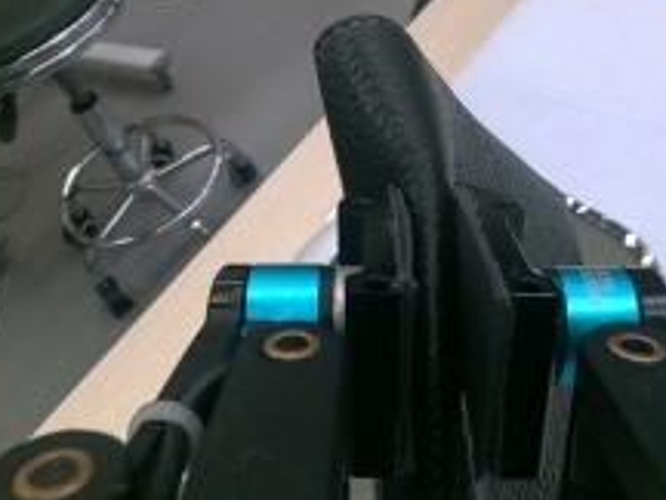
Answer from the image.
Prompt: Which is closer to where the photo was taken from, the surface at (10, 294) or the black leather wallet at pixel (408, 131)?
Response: black leather wallet at pixel (408, 131)

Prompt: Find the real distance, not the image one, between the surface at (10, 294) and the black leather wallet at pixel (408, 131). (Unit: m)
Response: 1.368

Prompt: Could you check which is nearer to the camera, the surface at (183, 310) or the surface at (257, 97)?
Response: surface at (183, 310)

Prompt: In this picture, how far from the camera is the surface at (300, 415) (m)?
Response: 0.065

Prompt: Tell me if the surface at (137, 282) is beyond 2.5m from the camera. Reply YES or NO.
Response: NO.

